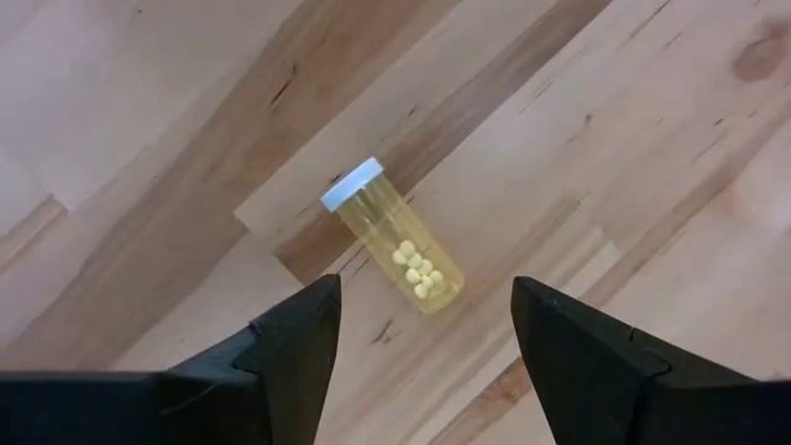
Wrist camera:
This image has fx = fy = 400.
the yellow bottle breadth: 1 inch
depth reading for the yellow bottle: 7 inches
